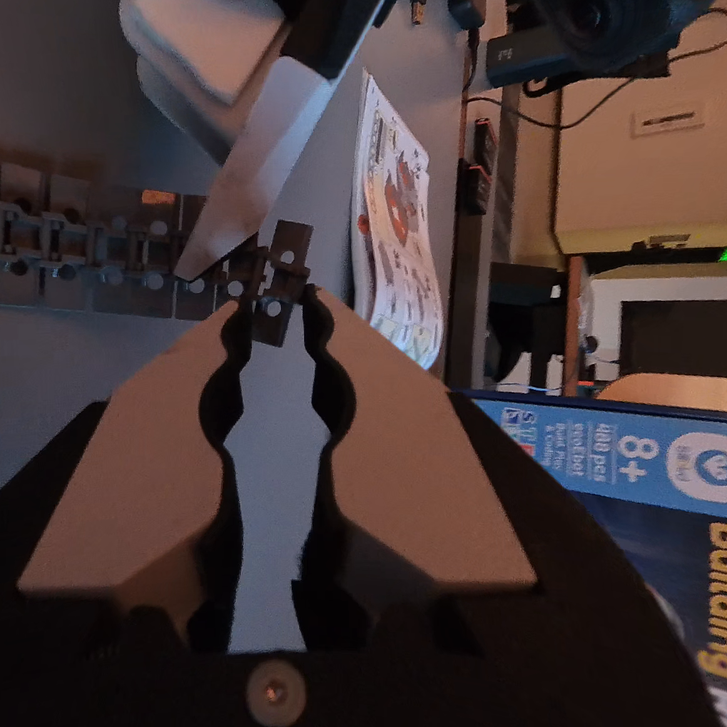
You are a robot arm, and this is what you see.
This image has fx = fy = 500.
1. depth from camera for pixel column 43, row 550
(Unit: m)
~0.063 m
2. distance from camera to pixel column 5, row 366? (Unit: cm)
~12.5 cm
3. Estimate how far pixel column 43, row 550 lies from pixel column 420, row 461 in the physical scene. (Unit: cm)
~5.7 cm
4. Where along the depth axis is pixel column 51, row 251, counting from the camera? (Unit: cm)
~12.5 cm
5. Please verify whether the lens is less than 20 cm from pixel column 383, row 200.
nope
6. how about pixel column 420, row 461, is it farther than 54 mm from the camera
yep
